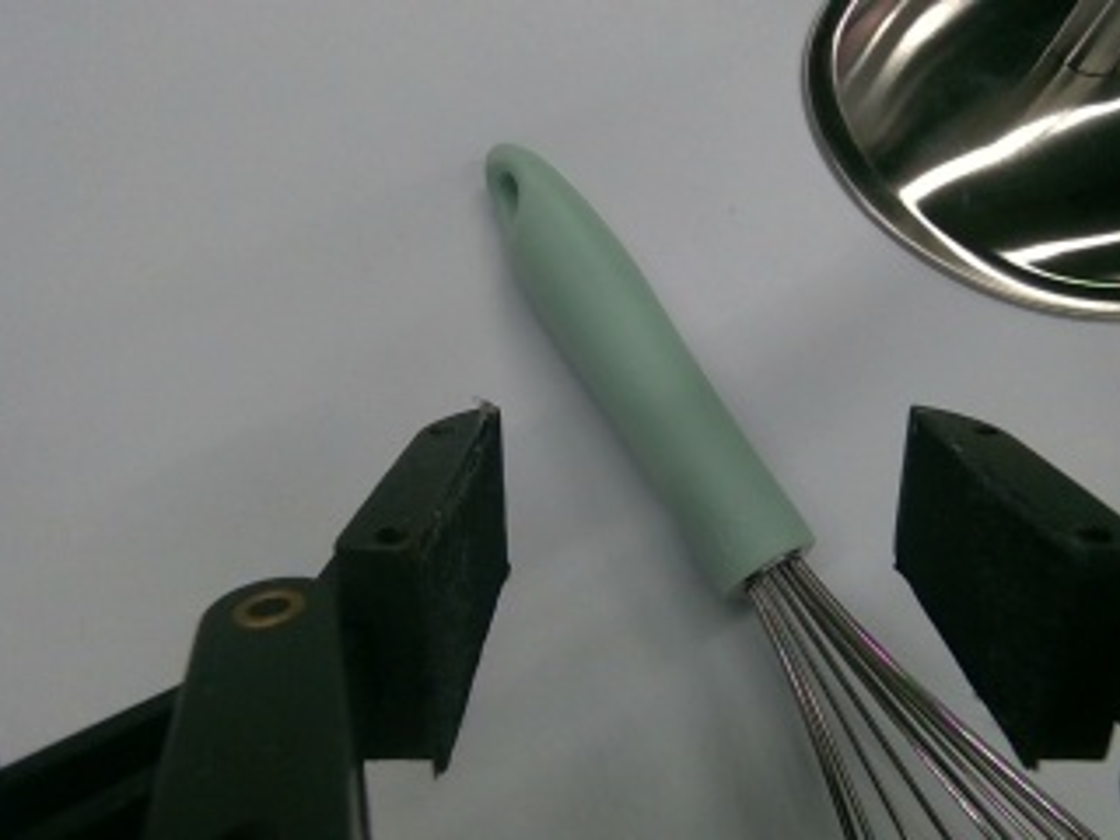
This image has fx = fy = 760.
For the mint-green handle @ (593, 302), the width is 0.9 inches.
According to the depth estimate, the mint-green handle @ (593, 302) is 6.6 inches from the camera.
